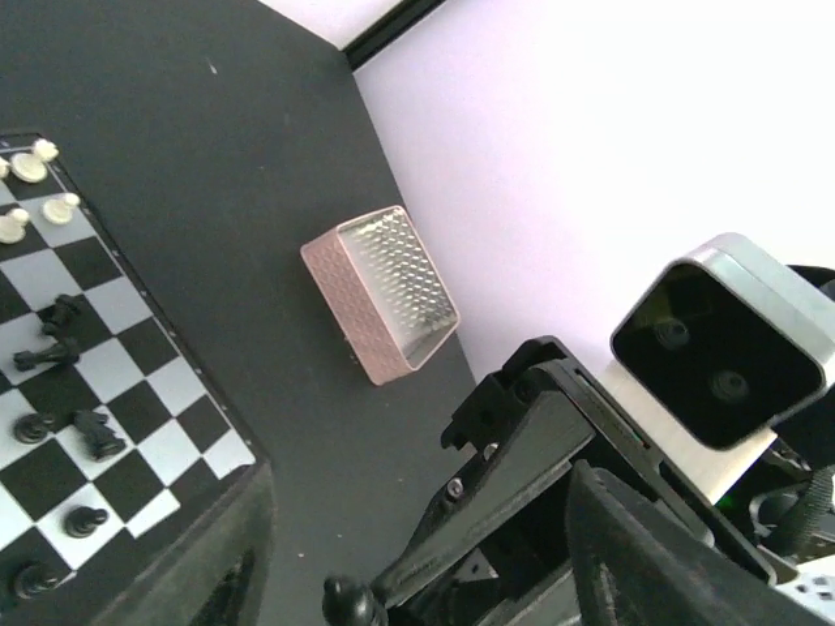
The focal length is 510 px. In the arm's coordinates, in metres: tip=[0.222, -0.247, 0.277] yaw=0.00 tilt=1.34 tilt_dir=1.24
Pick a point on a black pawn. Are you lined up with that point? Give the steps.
Black pawn: at (82, 521)
Where the gripper would land if lowered straight down: left of the image
Offset right in the image ≈ 0.032 m
Offset up in the image ≈ 0.053 m
Image right, in the arm's axes = (cos(yaw), sin(yaw)) = (cos(0.00), sin(0.00)) = (1.000, 0.000)
Image up, in the arm's axes = (-sin(yaw), cos(yaw)) = (0.000, 1.000)
Move = offset right · image right + offset up · image up = 0.032 · (1.000, 0.000) + 0.053 · (0.000, 1.000) = (0.032, 0.053) m
Goal = tip + move = (0.222, -0.247) + (0.032, 0.053) = (0.254, -0.194) m
Distance to move = √(0.032² + 0.053²) = 0.062 m
Lined up (within 0.02 m)? 0.062 ≥ 0.02, so no
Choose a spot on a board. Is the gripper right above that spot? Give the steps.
Board: at (137, 377)
Where the gripper would land if lowered straight down: left of the image
Offset right in the image ≈ 0.030 m
Offset up in the image ≈ 0.144 m
Image right, in the arm's axes = (cos(yaw), sin(yaw)) = (cos(0.00), sin(0.00)) = (1.000, 0.000)
Image up, in the arm's axes = (-sin(yaw), cos(yaw)) = (0.000, 1.000)
Move = offset right · image right + offset up · image up = 0.030 · (1.000, 0.000) + 0.144 · (0.000, 1.000) = (0.030, 0.144) m
Goal = tip + move = (0.222, -0.247) + (0.030, 0.144) = (0.252, -0.103) m
Distance to move = √(0.030² + 0.144²) = 0.147 m
Lined up (within 0.02 m)? 0.147 ≥ 0.02, so no
